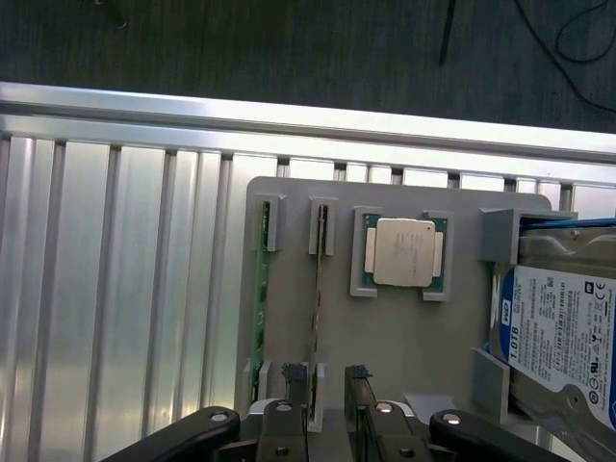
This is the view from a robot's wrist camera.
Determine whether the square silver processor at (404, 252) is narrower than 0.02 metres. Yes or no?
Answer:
No
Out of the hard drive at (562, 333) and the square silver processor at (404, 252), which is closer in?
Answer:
The hard drive
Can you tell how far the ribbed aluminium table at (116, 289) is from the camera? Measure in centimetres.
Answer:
26.5 centimetres
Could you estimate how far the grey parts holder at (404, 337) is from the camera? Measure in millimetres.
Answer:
256 millimetres
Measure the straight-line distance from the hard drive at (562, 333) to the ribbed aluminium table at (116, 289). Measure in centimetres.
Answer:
27.0 centimetres
